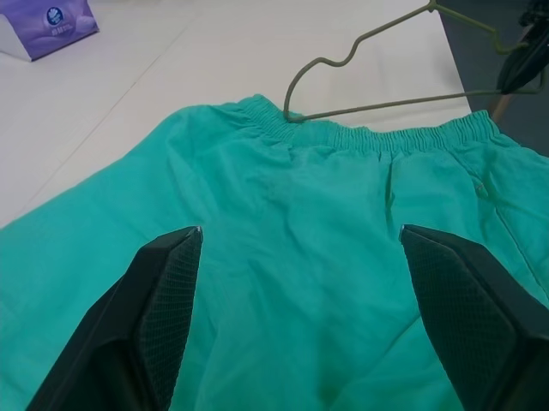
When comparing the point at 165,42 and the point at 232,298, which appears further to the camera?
the point at 165,42

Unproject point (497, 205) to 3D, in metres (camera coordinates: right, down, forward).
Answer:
(0.145, -0.003, 0.219)

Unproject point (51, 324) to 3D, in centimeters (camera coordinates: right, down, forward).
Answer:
(-13.0, 6.7, 19.4)

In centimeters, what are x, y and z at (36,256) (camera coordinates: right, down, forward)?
(-15.6, 3.1, 21.8)

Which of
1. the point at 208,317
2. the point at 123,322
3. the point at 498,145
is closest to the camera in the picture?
the point at 123,322

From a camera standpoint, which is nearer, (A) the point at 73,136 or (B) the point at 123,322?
(B) the point at 123,322

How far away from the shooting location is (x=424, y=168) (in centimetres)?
24.3

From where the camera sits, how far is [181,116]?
284 mm

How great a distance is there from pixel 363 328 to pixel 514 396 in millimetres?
113

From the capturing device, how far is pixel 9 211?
0.261 m

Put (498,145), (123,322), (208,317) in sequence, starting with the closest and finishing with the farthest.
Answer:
(123,322), (208,317), (498,145)

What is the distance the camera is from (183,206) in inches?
9.36

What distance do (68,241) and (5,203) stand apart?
0.297 feet

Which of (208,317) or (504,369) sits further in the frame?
(208,317)

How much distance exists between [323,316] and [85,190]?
7.78 inches

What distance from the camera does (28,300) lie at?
20.0cm

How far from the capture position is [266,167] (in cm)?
26.3

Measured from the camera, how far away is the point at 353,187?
0.766 ft

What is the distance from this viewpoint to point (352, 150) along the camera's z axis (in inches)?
10.42

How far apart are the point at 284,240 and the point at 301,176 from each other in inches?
2.22

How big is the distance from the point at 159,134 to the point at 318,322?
0.198 meters

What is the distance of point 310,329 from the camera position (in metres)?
0.173
